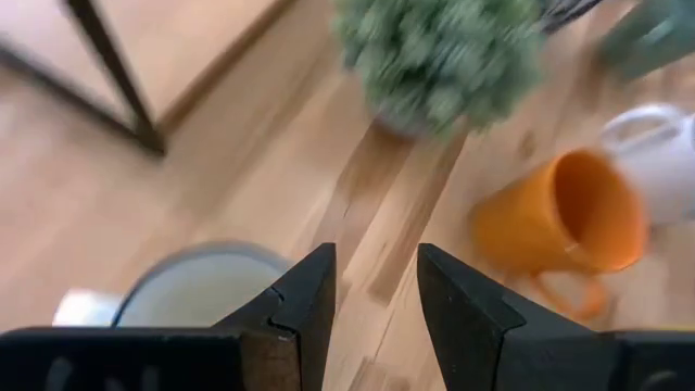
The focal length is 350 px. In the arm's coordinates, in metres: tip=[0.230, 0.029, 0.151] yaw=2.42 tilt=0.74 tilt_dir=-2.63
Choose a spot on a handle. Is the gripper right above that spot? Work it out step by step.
Handle: pixel (662, 112)
Where the gripper would land: (300, 297)
Offset right in the picture ≈ 0.320 m
Offset up in the picture ≈ 0.164 m
Picture right, in the arm's axes = (cos(yaw), sin(yaw)) = (cos(2.42), sin(2.42)) = (-0.751, 0.661)
Picture up, in the arm's axes = (-sin(yaw), cos(yaw)) = (-0.661, -0.751)
Move = offset right · picture right + offset up · picture up = 0.320 · (-0.751, 0.661) + 0.164 · (-0.661, -0.751) = (-0.349, 0.088) m
Goal = tip + move = (0.230, 0.029) + (-0.349, 0.088) = (-0.119, 0.117) m
Length of the move = √((-0.349)² + 0.088²) = 0.360 m
Lined up (within 0.02 m)? 0.360 ≥ 0.02, so no
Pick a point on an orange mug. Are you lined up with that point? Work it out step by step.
Orange mug: pixel (532, 232)
Where the gripper would land: (300, 297)
Offset right in the picture ≈ 0.150 m
Offset up in the picture ≈ 0.040 m
Picture right, in the arm's axes = (cos(yaw), sin(yaw)) = (cos(2.42), sin(2.42)) = (-0.751, 0.661)
Picture up, in the arm's axes = (-sin(yaw), cos(yaw)) = (-0.661, -0.751)
Move = offset right · picture right + offset up · picture up = 0.150 · (-0.751, 0.661) + 0.040 · (-0.661, -0.751) = (-0.139, 0.069) m
Goal = tip + move = (0.230, 0.029) + (-0.139, 0.069) = (0.091, 0.098) m
Length of the move = √((-0.139)² + 0.069²) = 0.155 m
Lined up (within 0.02 m)? 0.155 ≥ 0.02, so no
